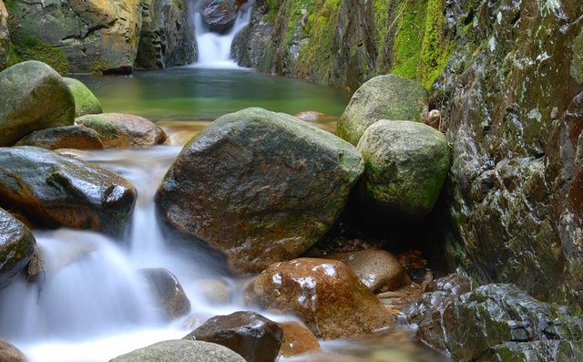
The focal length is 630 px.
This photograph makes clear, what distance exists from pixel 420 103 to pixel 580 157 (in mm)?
3495

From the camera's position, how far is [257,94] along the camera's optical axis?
45.1 ft

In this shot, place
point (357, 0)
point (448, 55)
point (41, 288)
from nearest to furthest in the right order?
point (41, 288) < point (448, 55) < point (357, 0)

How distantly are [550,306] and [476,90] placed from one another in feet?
7.63

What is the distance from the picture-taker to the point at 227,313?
5.05m

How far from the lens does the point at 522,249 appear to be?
4289 millimetres

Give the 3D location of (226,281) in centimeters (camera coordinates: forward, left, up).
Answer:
(556, 58, -89)

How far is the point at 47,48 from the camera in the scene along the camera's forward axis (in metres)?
16.4

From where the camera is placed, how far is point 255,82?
16688 mm

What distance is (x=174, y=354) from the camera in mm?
2414

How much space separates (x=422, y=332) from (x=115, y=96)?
9.42 meters

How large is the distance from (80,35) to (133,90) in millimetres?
4554

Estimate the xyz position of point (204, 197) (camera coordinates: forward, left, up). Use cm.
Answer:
(553, 77, -14)

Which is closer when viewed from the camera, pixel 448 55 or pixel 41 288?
pixel 41 288

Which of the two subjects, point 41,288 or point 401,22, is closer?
point 41,288

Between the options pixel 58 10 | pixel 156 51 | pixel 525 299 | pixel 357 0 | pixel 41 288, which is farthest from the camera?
pixel 156 51

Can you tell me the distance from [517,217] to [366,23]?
30.3ft

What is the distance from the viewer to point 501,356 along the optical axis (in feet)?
12.2

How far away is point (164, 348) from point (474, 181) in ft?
11.2

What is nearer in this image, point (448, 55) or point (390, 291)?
point (390, 291)

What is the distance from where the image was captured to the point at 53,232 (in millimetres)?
5172

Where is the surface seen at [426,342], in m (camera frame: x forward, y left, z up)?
(4.53, -0.98, -1.16)

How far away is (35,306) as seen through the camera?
465 cm
